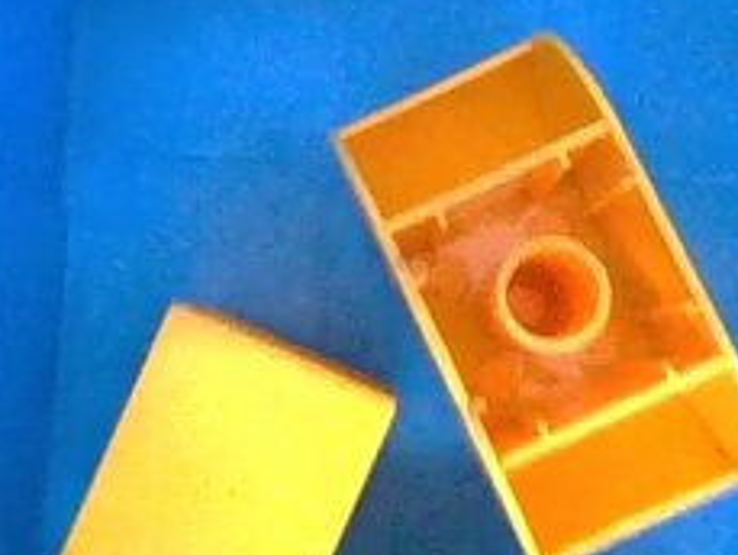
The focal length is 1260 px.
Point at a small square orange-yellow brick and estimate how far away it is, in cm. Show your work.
Position in the image: (220, 504)
Opposite edges: (107, 455), (331, 554)
Size in the image = √((331 - 107)² + (554 - 455)²) = 245 px
True size ≈ 3.1 cm
Depth = focal length × true size / size in the image = 1260 × 3.1 / 245 = 15.9 cm
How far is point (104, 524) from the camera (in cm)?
15.9
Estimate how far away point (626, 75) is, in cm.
19.1
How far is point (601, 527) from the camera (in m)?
0.15
